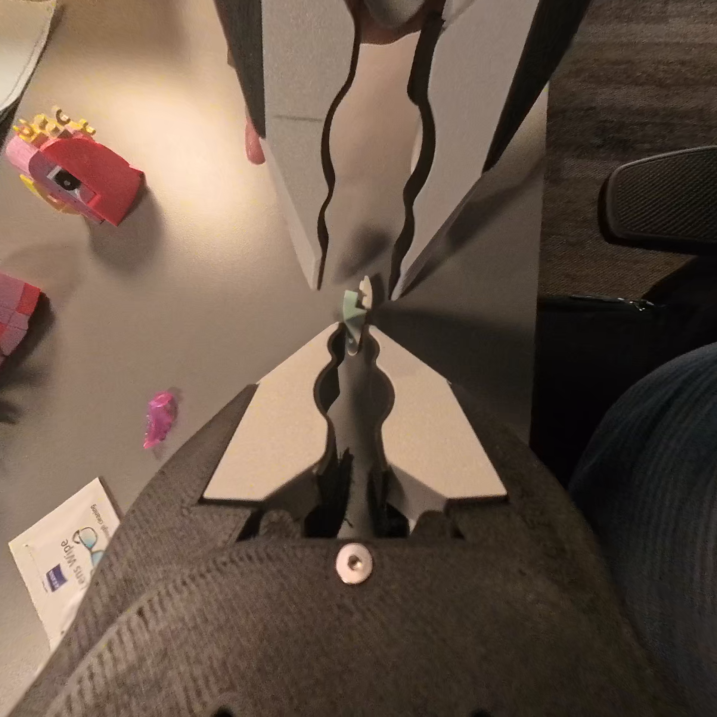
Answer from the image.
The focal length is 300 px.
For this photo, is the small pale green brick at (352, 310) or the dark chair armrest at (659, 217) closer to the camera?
Should be the small pale green brick.
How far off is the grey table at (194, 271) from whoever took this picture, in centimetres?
16.8 centimetres, roughly.
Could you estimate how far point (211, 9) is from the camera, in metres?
Approximately 0.203 metres.
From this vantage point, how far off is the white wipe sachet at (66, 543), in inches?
The camera is 5.6 inches from the white wipe sachet at (66, 543).
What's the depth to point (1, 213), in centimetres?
18.2 centimetres from the camera.
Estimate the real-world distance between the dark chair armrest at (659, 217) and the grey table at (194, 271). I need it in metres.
About 0.335 metres, straight-line.
